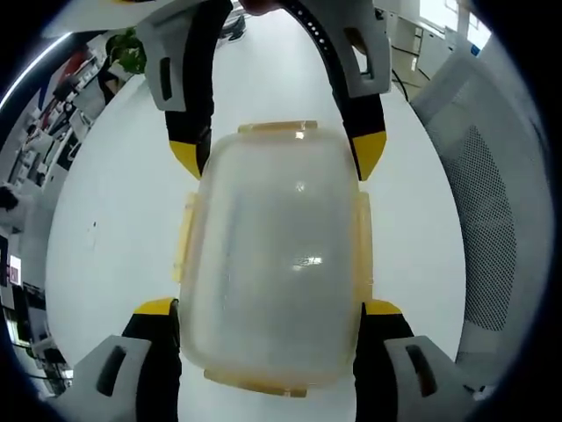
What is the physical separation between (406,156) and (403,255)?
0.125 meters

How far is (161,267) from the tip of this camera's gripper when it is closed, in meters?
0.149

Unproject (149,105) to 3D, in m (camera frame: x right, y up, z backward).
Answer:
(-0.343, 0.293, -0.356)

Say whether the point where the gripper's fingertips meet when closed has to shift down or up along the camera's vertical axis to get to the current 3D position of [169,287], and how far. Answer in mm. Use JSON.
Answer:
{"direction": "down", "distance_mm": 34}

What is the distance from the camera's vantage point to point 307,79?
26.5 cm

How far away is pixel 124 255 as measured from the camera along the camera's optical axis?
0.203 m

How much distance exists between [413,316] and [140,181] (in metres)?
0.411

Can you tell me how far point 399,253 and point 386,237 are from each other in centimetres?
2.1

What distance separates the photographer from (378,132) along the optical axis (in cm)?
8.0

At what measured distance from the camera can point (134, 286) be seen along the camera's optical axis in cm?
18.3

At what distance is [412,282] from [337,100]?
0.565 ft

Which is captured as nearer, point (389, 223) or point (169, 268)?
point (389, 223)

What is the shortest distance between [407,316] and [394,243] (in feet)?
0.249

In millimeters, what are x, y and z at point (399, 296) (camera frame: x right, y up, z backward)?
(118, -79, -136)

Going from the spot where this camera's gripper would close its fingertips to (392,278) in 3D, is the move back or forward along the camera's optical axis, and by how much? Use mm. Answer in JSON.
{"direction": "forward", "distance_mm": 19}

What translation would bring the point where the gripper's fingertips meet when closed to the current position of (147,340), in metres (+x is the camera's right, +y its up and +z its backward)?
(-0.051, -0.003, 0.074)

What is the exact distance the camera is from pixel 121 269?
196 mm

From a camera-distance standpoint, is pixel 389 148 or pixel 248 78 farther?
pixel 248 78

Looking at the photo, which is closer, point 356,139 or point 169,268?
point 356,139

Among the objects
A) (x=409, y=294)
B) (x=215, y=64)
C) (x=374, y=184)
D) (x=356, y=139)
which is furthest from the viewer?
(x=215, y=64)

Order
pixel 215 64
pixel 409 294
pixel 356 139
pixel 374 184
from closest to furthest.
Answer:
pixel 356 139
pixel 409 294
pixel 374 184
pixel 215 64

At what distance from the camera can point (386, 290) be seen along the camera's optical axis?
0.141 m

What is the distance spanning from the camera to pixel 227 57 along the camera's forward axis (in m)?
0.373

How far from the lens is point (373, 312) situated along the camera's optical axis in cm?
7.7

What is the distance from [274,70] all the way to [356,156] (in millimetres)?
325

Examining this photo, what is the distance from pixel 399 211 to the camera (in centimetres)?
16.4

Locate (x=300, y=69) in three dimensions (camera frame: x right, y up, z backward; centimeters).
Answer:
(4.9, 28.0, -28.2)
